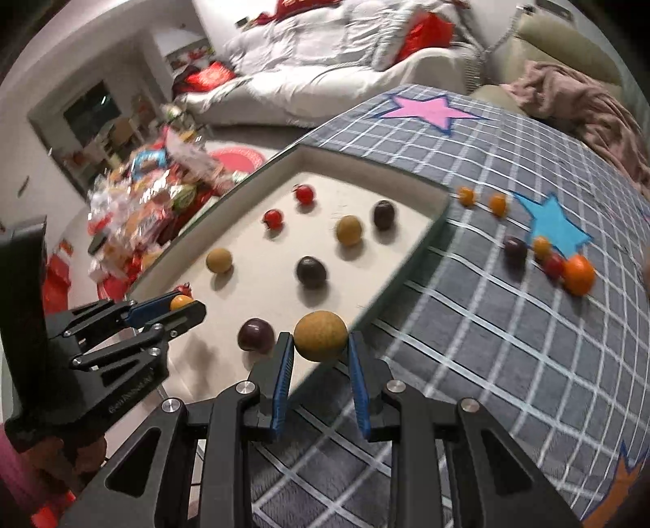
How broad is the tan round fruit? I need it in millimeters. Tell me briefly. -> Just about 26 millimetres.
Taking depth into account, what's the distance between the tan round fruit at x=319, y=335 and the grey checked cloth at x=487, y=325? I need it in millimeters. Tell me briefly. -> ~137 millimetres
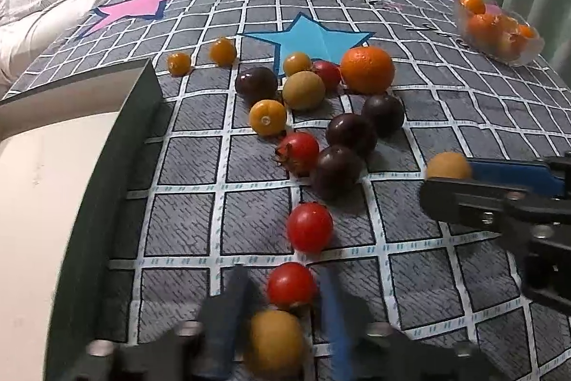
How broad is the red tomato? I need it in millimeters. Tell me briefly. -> Just about 20 millimetres.
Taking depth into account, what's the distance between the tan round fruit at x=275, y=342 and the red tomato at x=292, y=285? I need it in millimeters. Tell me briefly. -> ~25 millimetres
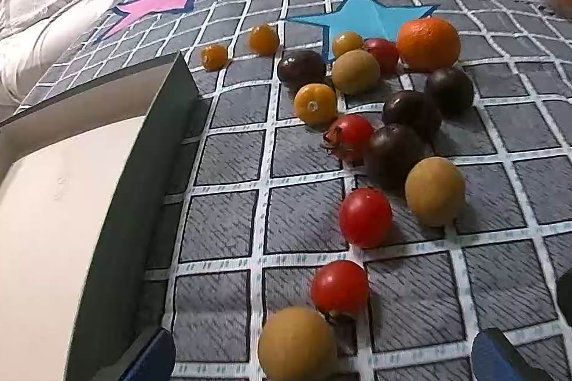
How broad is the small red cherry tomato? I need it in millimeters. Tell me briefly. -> Just about 21 millimetres.
